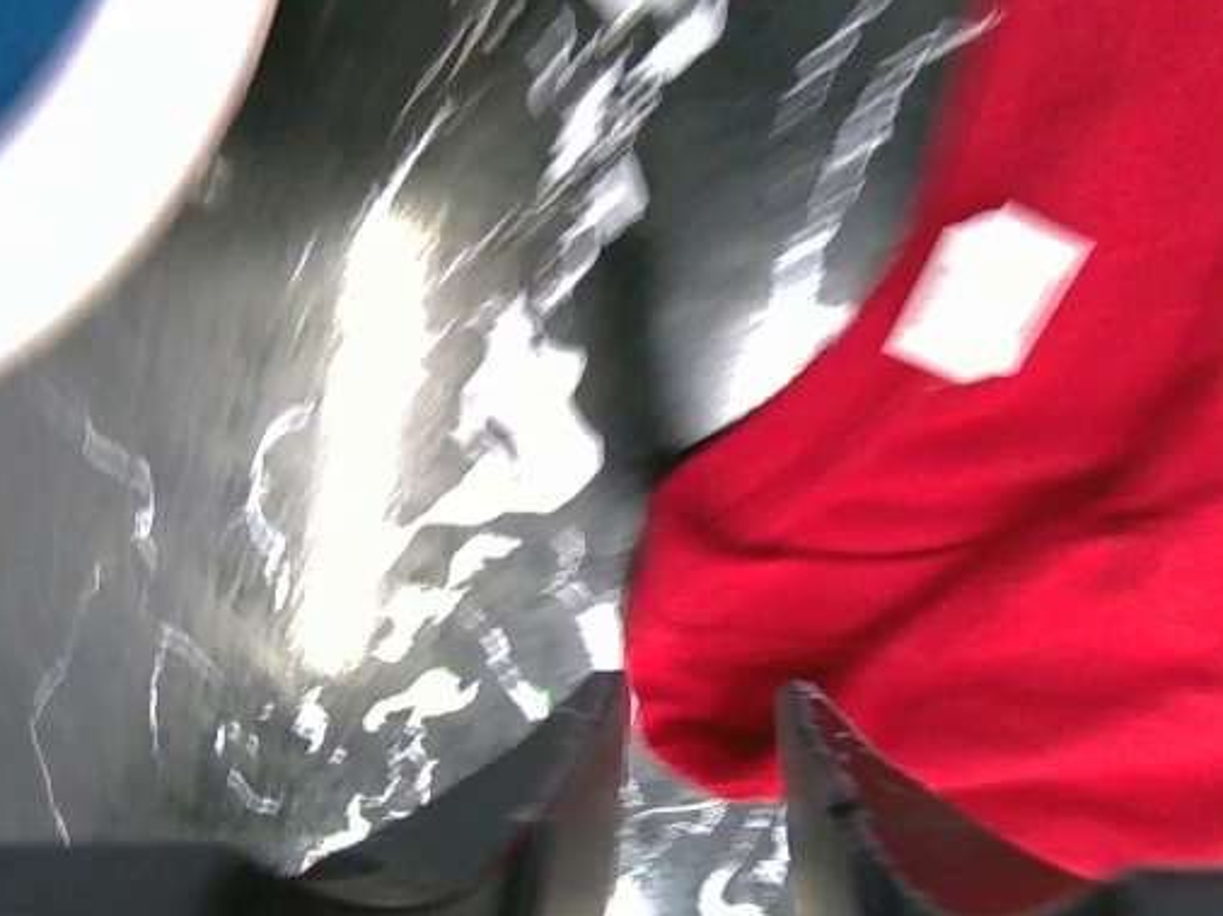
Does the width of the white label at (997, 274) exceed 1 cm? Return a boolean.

True

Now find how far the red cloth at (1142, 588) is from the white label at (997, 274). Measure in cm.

7.4 cm.

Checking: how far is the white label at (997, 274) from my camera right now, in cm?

17.4 cm.

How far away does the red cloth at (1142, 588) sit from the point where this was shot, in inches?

7.8 in.

